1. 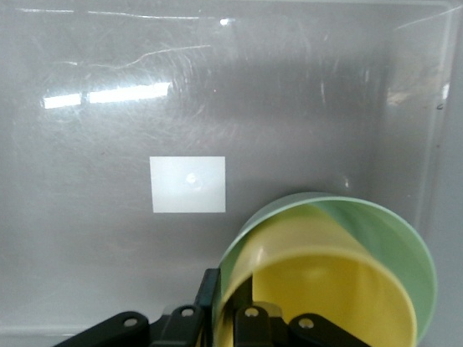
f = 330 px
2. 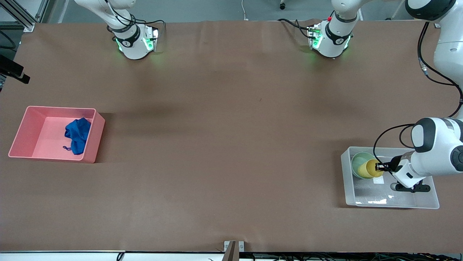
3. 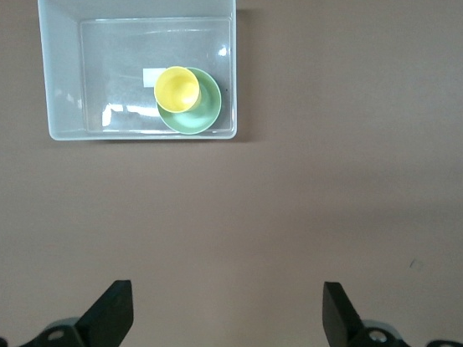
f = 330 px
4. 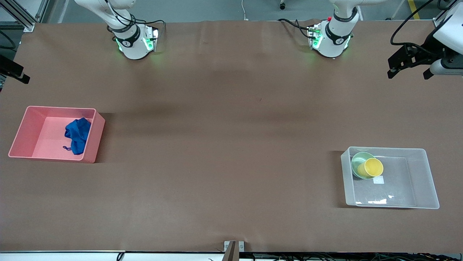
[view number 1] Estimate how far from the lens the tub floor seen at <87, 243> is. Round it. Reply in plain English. The z-distance from the camera to the tub floor seen at <87, 243> is 8 inches.
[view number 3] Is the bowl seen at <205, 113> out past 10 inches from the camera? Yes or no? yes
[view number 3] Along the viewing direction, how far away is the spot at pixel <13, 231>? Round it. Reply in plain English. In camera coordinates, the spot at pixel <13, 231> has a depth of 27 inches.
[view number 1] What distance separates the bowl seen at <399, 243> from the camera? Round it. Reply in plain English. The camera is separated from the bowl seen at <399, 243> by 7 inches.
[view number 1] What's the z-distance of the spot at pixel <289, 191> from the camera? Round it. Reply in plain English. In camera coordinates, the spot at pixel <289, 191> has a depth of 8 inches.
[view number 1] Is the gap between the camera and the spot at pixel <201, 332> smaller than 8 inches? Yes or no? yes
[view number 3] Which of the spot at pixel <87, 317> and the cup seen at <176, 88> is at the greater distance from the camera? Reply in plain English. Between the spot at pixel <87, 317> and the cup seen at <176, 88>, the one lying at greater depth is the cup seen at <176, 88>.
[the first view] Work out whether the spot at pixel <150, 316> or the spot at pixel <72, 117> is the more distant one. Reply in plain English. Of the pair the spot at pixel <150, 316> and the spot at pixel <72, 117>, the one farther out is the spot at pixel <150, 316>.
